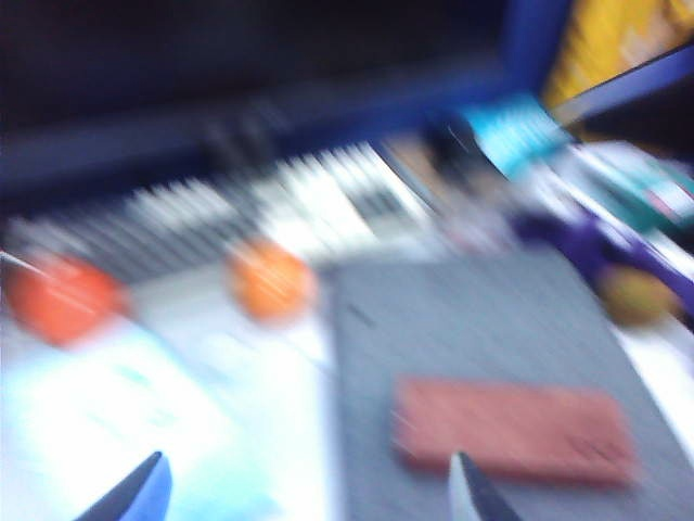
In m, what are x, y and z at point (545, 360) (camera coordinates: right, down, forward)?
(0.170, 0.089, 0.443)

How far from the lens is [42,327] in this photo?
1.354ft

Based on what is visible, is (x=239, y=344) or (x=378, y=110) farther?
(x=378, y=110)

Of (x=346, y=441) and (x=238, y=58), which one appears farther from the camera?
(x=238, y=58)

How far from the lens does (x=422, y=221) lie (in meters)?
0.60

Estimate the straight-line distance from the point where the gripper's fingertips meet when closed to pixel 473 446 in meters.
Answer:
0.29

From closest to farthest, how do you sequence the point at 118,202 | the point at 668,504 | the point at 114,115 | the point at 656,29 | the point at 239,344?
the point at 668,504
the point at 114,115
the point at 239,344
the point at 118,202
the point at 656,29

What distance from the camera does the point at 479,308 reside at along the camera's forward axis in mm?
488

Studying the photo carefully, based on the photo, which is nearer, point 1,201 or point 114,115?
point 114,115

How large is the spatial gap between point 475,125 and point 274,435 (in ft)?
1.77

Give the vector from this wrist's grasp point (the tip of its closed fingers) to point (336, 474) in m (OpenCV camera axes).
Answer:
(-0.006, 0.131, 0.297)

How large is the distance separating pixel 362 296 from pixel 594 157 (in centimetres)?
32.5

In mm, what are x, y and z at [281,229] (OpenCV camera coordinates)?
(-87, -38, 572)

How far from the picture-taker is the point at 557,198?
59.2 centimetres

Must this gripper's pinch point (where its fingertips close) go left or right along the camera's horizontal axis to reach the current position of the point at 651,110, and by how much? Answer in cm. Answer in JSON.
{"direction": "right", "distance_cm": 15.2}

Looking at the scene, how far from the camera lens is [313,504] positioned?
0.38 metres

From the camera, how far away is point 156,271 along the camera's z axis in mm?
515

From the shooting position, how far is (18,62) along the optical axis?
0.36 metres

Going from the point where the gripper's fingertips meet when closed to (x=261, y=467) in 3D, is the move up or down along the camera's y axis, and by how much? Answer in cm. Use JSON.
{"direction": "down", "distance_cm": 11.5}

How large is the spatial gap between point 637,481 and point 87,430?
0.41 m

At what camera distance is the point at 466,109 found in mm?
779

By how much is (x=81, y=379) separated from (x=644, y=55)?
2.624ft

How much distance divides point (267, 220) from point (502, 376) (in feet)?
1.03

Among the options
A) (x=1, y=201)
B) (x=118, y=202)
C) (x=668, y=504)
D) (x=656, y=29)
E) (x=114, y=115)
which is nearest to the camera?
(x=668, y=504)

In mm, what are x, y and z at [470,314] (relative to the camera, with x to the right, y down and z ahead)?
(112, 51, 483)

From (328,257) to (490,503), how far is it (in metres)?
0.48

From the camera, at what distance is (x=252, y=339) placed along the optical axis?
49.6 cm
